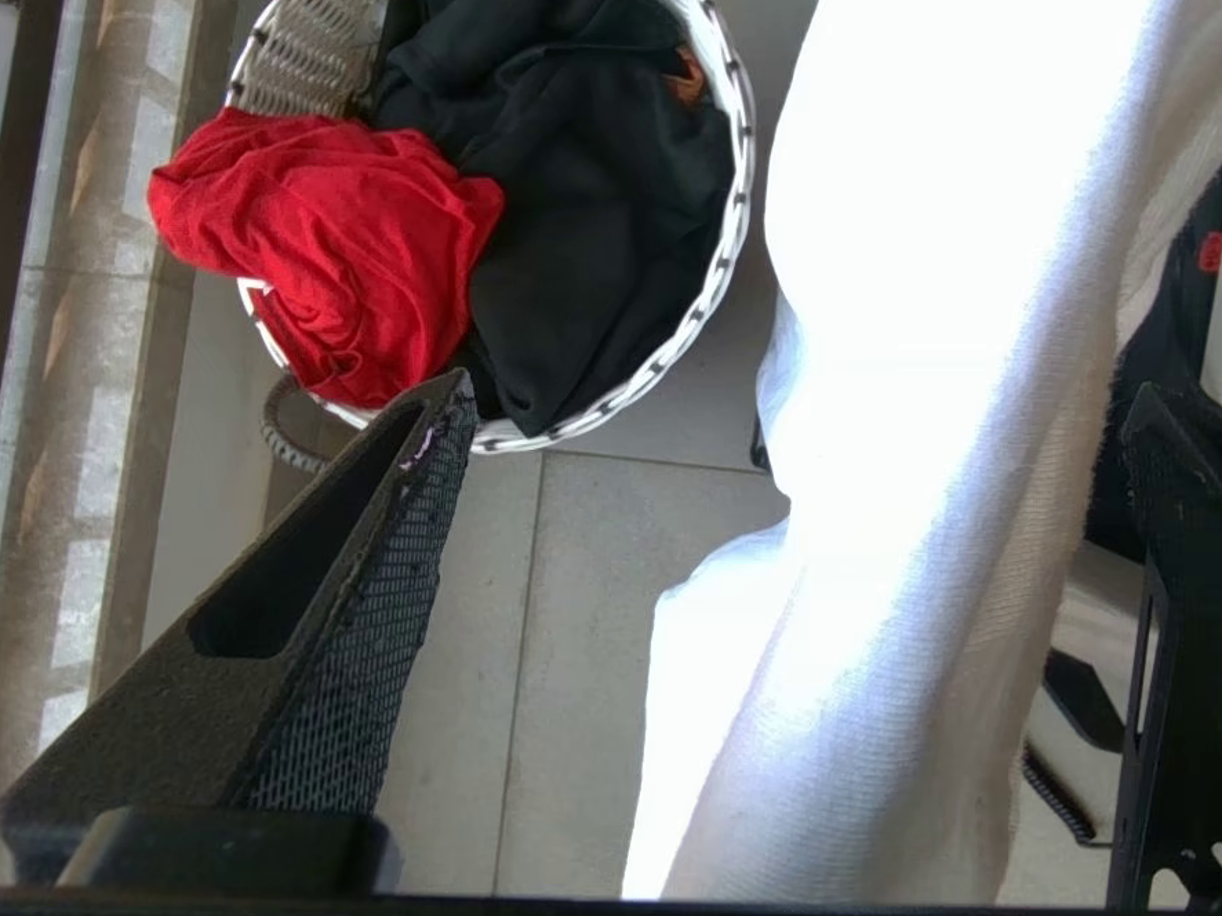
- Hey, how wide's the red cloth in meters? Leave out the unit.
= 0.231
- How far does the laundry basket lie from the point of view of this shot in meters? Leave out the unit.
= 0.624
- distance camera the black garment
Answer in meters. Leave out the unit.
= 0.631
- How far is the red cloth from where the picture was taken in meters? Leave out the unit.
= 0.577
